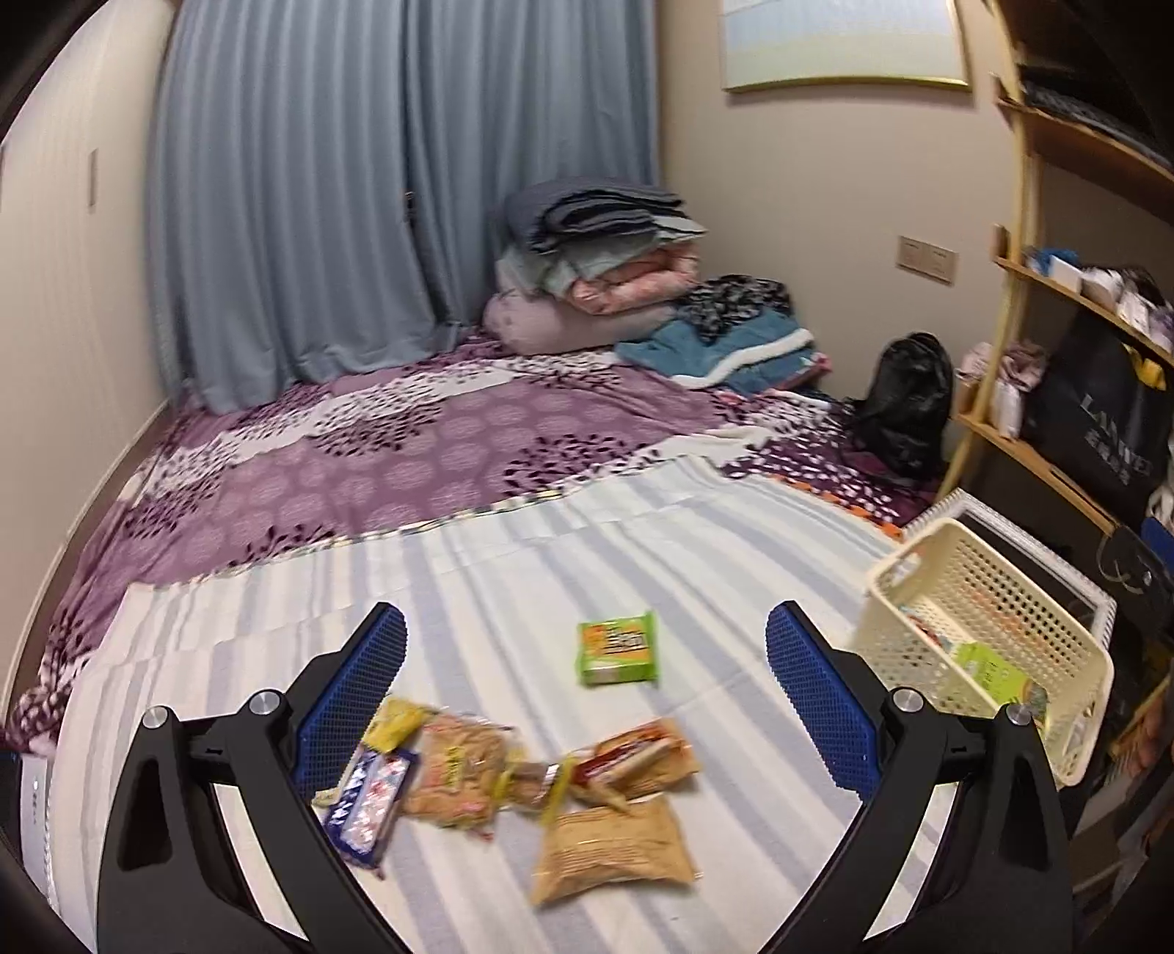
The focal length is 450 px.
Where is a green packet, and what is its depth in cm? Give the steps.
Location: (618, 649)
Edges: (578, 653), (655, 646)
Size in pixels = √((655 − 578)² + (653 − 646)²) = 77 px
Actual size ≈ 6.8 cm
Depth = focal length × actual size / size in pixels = 450 × 6.8 / 77 = 39.7 cm
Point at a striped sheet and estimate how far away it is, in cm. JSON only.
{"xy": [660, 543], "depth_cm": 55.9}
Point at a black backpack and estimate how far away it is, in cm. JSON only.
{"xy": [906, 403], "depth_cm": 78.2}
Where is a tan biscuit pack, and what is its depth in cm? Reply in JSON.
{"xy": [458, 770], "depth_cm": 26.6}
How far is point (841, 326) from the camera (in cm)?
110.4
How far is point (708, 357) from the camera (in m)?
1.221
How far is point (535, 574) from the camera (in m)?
0.520
